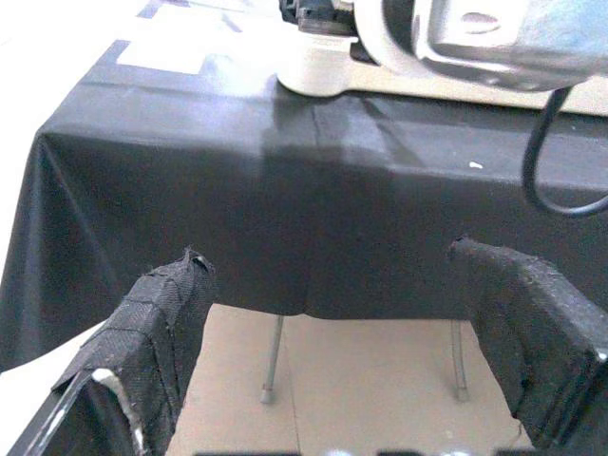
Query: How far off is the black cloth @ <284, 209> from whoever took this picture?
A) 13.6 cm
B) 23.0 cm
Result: B
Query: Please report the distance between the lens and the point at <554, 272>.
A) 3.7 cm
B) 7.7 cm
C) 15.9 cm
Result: B
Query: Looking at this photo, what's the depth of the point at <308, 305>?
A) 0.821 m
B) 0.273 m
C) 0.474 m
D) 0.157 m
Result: B
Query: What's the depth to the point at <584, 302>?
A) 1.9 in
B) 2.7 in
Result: B
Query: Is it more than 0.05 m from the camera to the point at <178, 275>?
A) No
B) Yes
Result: B
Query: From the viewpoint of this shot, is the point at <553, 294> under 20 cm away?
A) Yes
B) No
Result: A
